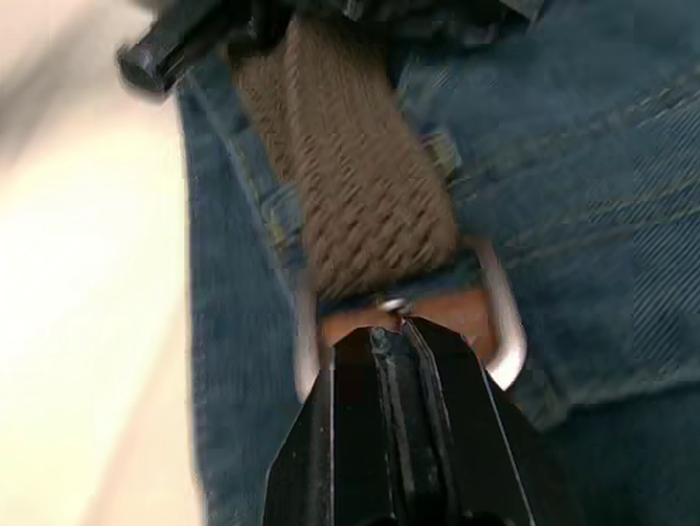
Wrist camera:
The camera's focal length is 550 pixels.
1. Check: point [631, 276] nearer than 5cm to camera? Return a boolean.
false
2. Check: point [460, 189] nearer than 20cm to camera? Return a boolean.
true
3. Check: point [245, 280] nearer than 30cm to camera? Return a boolean.
true
4. Check: point [398, 284] nearer than 20cm to camera? Return a boolean.
true
